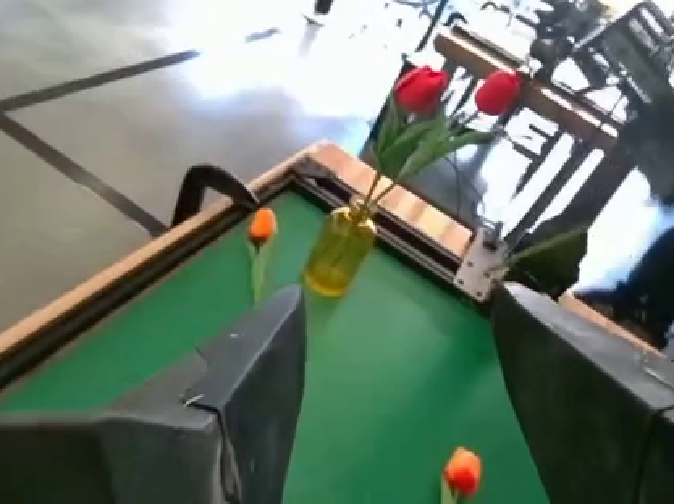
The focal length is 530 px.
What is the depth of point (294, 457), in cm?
48.0
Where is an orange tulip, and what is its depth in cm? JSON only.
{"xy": [464, 464], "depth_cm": 50.5}
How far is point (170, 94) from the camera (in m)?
2.477
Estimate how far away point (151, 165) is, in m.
2.035
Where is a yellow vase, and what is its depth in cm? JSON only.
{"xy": [345, 243], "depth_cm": 61.3}
